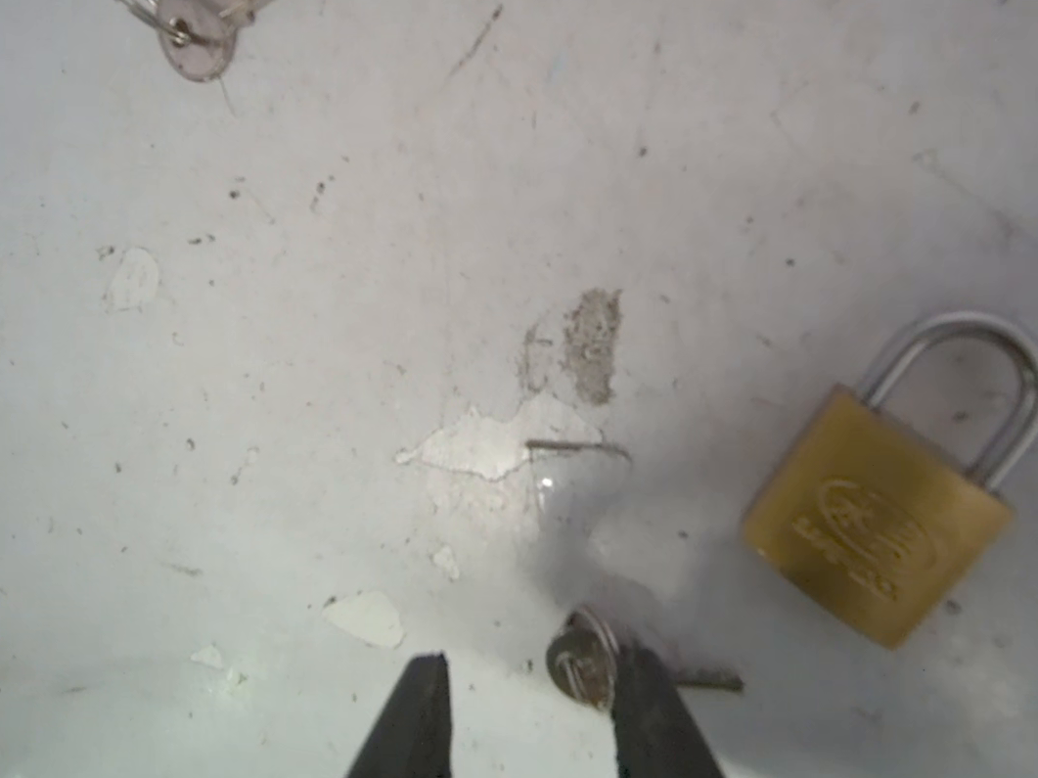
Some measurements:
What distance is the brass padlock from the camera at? roughly 0.086 metres
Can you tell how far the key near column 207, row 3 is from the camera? roughly 0.127 metres
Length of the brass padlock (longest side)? roughly 0.043 metres
